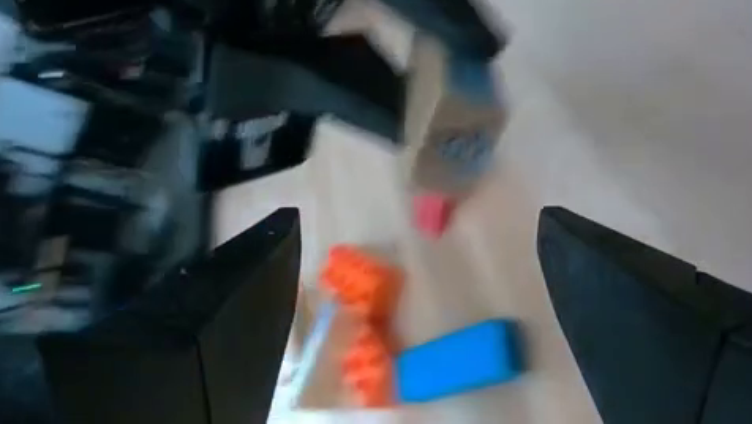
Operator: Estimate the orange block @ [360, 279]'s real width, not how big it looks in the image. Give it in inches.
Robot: Around 1.4 inches
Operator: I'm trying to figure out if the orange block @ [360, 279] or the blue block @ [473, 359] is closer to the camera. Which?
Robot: The blue block
